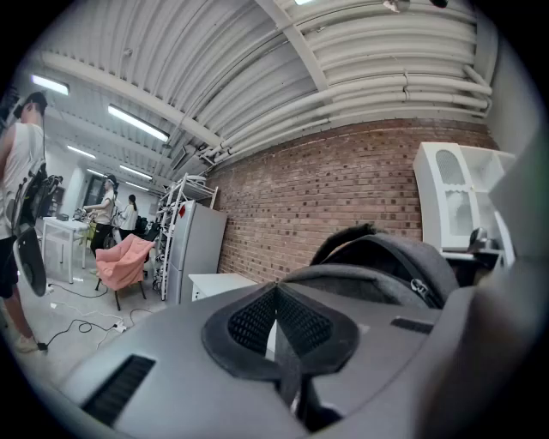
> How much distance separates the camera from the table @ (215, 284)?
1.073 meters.
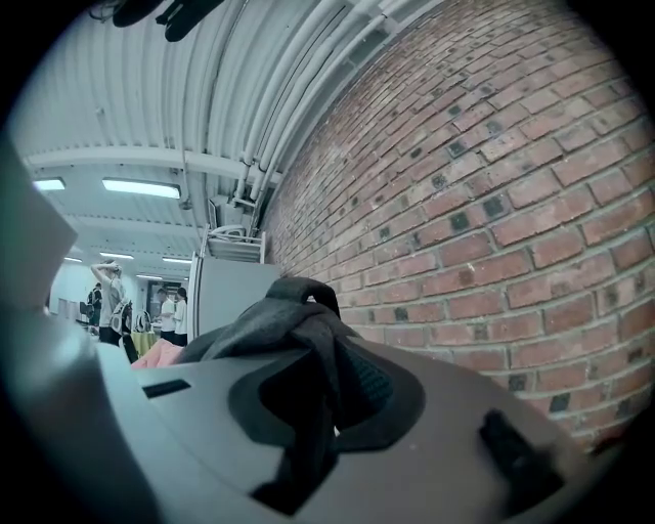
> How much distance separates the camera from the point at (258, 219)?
2.247 meters.
